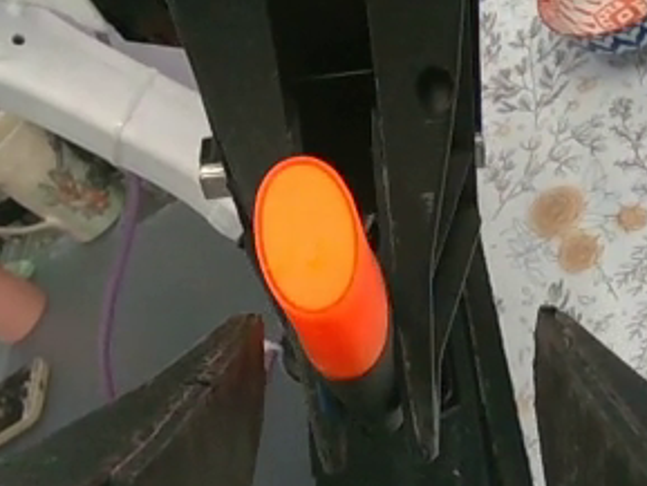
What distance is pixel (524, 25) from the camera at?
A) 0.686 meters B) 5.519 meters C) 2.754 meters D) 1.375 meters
A)
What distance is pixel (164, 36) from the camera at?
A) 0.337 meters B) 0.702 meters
A)
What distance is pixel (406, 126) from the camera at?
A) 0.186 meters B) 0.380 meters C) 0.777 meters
A)
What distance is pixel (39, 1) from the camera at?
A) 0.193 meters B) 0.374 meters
B)
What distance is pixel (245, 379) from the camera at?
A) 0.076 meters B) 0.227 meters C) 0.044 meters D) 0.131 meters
D)
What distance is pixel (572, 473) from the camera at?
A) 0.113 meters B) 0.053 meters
A)
